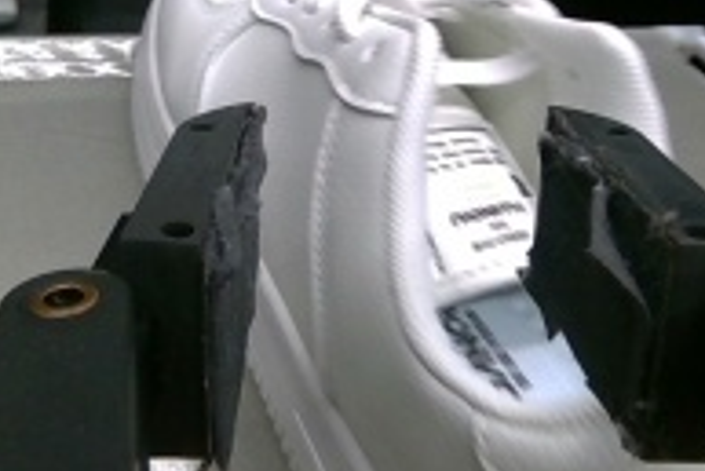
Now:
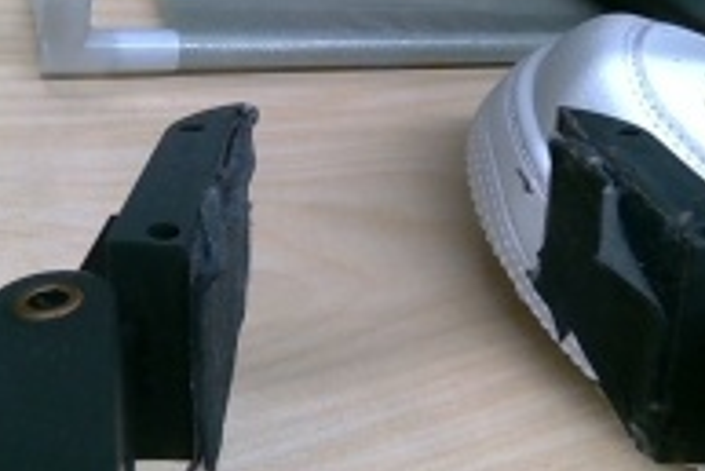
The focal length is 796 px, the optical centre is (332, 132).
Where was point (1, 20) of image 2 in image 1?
out of view
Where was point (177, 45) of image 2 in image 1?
out of view
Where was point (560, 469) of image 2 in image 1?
out of view
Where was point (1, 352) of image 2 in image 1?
on the gripper
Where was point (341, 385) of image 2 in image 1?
out of view
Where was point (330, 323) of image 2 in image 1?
out of view
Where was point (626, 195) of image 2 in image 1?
on the gripper
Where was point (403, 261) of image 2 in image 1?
out of view
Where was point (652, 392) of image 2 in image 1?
on the gripper
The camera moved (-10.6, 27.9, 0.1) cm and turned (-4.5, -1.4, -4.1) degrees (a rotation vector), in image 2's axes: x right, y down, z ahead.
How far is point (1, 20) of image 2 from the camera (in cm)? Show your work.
Same point in image 1: out of view, so can't triangulate
Estimated depth: about 21.7 cm
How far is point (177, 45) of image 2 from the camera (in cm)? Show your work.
Same point in image 1: out of view, so can't triangulate
Estimated depth: about 21.3 cm
